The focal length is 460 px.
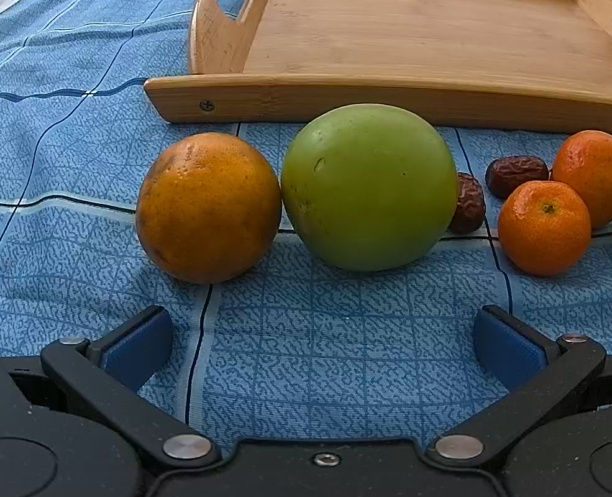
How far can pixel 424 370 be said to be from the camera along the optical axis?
0.453 ft

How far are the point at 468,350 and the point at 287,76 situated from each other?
146 millimetres

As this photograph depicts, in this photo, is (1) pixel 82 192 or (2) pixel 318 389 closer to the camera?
(2) pixel 318 389

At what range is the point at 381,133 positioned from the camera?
13.9 cm

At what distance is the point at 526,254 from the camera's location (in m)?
0.153

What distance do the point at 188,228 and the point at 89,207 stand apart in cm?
7.2

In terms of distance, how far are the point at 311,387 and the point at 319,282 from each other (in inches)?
1.55

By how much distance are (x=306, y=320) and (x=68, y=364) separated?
84mm

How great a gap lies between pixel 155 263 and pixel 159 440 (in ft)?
0.319

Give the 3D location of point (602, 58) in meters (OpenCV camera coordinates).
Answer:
(0.224, -0.138, 0.275)

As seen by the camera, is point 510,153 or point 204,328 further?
point 510,153

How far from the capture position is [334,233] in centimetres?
14.6

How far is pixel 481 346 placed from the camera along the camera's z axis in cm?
13.2

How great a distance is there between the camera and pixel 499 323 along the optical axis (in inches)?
4.67

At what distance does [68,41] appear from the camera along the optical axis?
1.003ft

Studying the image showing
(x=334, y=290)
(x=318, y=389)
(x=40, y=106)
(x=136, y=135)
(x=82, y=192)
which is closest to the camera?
(x=318, y=389)

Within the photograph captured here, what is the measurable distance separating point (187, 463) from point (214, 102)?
188mm

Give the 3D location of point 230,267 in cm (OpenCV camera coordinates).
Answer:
(-2.5, 0.6, 15.2)

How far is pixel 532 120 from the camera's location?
0.213m

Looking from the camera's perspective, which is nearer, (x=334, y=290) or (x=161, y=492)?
(x=161, y=492)

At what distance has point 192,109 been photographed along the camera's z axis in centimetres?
21.9

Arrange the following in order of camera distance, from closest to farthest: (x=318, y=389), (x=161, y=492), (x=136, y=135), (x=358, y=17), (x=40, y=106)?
1. (x=161, y=492)
2. (x=318, y=389)
3. (x=136, y=135)
4. (x=40, y=106)
5. (x=358, y=17)

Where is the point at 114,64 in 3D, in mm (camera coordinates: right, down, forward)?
(-131, -121, 276)
